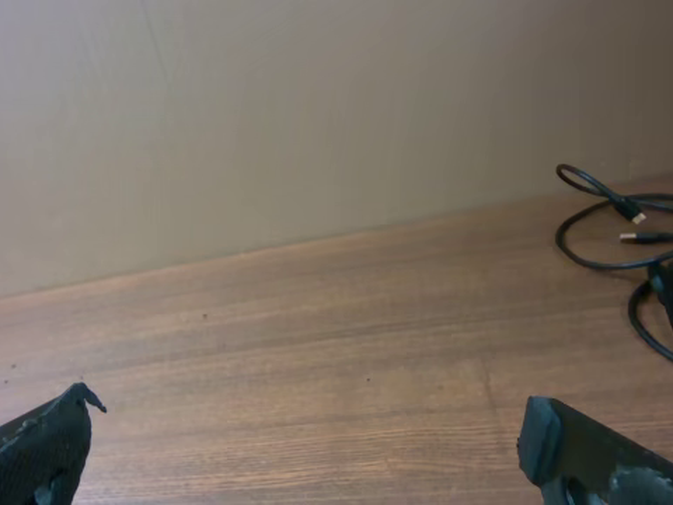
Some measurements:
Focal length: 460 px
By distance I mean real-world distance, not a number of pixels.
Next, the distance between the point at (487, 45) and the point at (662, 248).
28.5 cm

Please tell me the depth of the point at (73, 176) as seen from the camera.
61.1 cm

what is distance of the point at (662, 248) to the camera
44.7 cm

